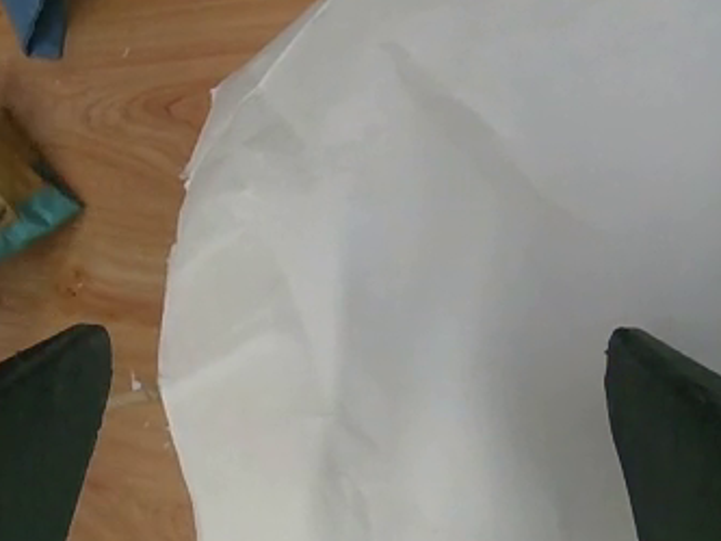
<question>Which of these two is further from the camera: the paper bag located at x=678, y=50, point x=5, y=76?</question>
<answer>Point x=5, y=76</answer>
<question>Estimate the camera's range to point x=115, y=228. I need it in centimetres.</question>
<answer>46.6cm</answer>
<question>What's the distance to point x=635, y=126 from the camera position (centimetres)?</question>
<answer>18.3cm</answer>
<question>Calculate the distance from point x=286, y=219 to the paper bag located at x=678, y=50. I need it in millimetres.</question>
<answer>123mm</answer>
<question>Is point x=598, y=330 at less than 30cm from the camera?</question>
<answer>Yes</answer>
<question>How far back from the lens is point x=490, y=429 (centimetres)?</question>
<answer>19.3cm</answer>
